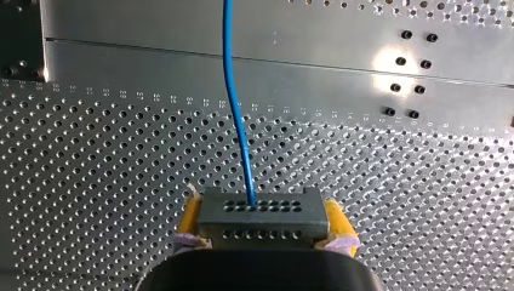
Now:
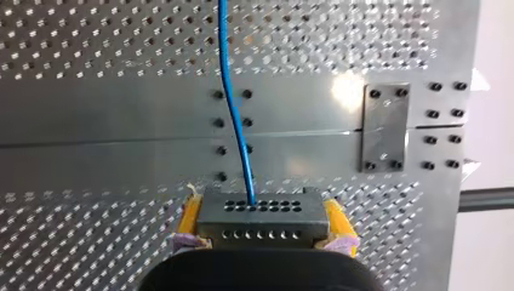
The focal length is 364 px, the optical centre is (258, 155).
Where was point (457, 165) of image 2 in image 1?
out of view
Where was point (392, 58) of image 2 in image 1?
out of view
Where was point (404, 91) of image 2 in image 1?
out of view
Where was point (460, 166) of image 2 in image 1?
out of view
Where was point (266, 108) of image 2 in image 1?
[445, 54]
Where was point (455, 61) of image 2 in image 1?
out of view
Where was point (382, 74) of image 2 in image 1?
out of view
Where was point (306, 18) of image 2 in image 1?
out of view
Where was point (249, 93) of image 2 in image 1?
[435, 37]
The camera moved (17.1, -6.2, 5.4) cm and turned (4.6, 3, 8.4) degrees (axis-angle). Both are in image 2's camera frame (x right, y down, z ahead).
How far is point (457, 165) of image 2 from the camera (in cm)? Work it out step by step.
Same point in image 1: out of view, so can't triangulate
Estimated depth ≈ 43.0 cm
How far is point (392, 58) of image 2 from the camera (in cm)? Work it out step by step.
Same point in image 1: out of view, so can't triangulate
Estimated depth ≈ 39.6 cm
